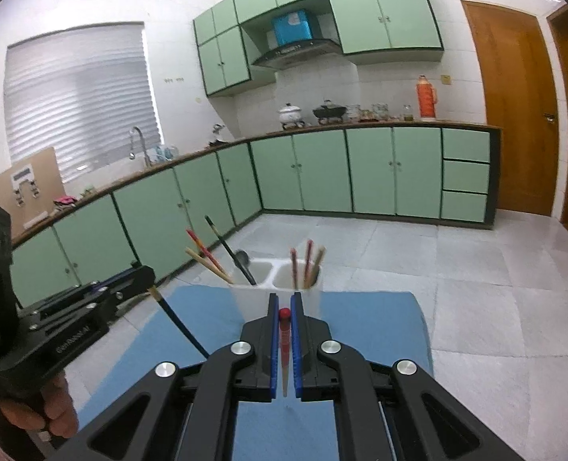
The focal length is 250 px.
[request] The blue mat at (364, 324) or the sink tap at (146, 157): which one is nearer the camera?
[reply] The blue mat is the nearer one.
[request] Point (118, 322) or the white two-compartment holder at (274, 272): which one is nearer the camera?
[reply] The white two-compartment holder at (274, 272) is the nearer one.
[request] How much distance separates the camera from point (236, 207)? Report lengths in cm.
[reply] Looks like 218.7 cm.
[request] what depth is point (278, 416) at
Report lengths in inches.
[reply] I'd estimate 10.7 in.
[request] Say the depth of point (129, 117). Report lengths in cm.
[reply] About 166.4 cm from the camera.
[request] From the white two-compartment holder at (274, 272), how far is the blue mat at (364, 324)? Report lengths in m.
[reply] Straight line: 0.192 m.
